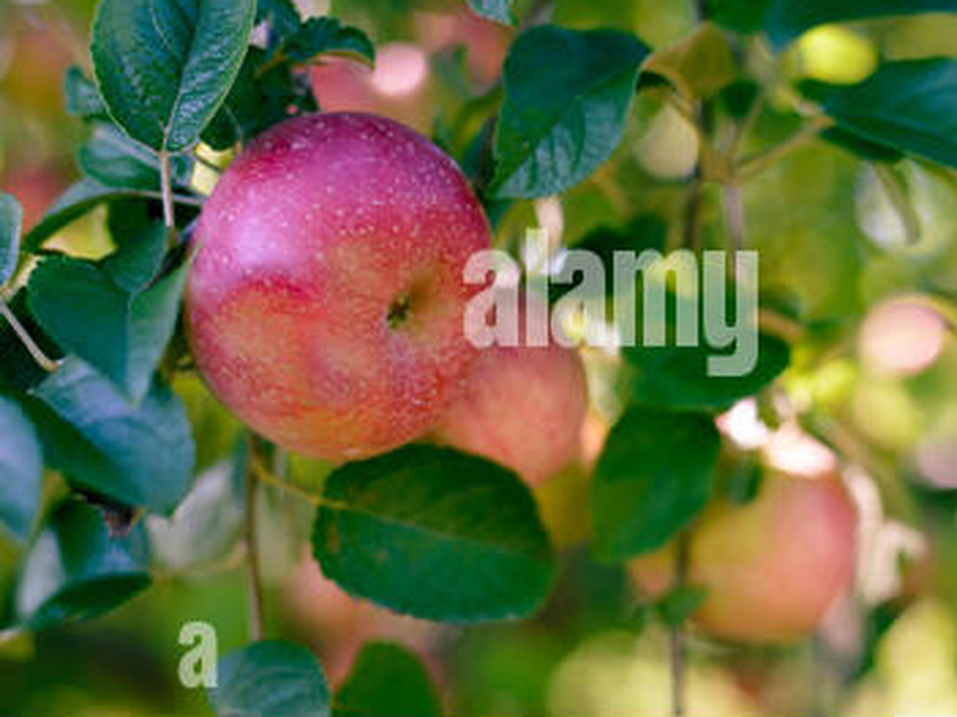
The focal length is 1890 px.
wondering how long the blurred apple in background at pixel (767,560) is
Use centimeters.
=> 6.7cm
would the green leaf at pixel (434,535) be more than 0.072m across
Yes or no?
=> no
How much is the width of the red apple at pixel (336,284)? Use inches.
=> 3.0in
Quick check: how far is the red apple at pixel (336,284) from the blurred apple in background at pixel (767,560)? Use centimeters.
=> 19.8cm
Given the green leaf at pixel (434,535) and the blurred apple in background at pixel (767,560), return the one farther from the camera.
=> the blurred apple in background
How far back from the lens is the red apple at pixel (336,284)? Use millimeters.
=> 425mm
